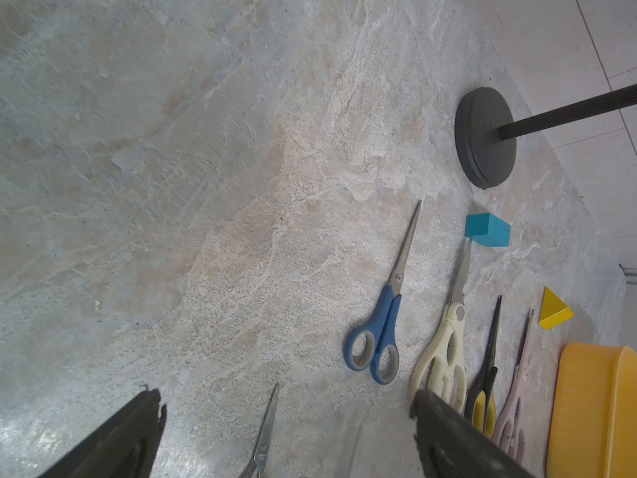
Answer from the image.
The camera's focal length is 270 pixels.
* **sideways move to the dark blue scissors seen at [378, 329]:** right 7.9 centimetres
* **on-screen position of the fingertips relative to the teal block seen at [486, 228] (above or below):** below
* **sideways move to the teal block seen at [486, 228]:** right 21.9 centimetres
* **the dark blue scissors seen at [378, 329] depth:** 23.9 centimetres
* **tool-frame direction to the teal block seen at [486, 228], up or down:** down
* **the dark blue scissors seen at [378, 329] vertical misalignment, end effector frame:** down 8.0 centimetres
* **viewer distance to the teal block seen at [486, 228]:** 30.0 centimetres
